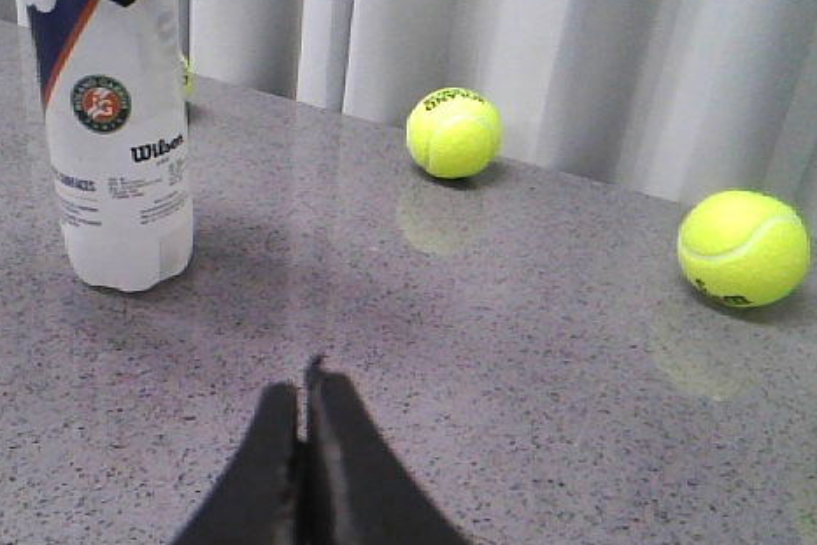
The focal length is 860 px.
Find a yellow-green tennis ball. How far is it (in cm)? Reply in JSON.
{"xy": [744, 246], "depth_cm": 48.0}
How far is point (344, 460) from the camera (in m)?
0.090
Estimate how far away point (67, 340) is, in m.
0.435
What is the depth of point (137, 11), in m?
0.389
